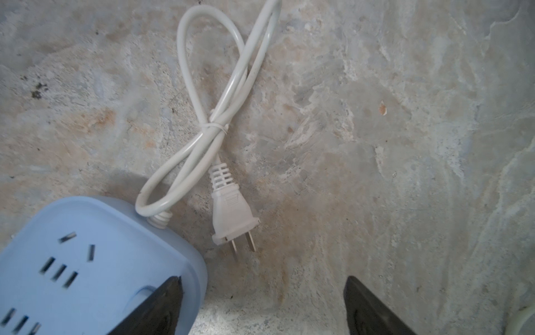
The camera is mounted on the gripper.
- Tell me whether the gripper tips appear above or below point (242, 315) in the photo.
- In the photo, the gripper tips are above point (242, 315).
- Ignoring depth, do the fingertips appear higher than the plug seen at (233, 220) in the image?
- No.
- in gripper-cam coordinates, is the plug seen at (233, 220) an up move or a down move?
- Nudge it up.
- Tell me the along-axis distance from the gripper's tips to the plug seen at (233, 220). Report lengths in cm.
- 3.1 cm forward.
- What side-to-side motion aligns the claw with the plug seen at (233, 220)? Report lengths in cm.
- It comes to 1.4 cm left.
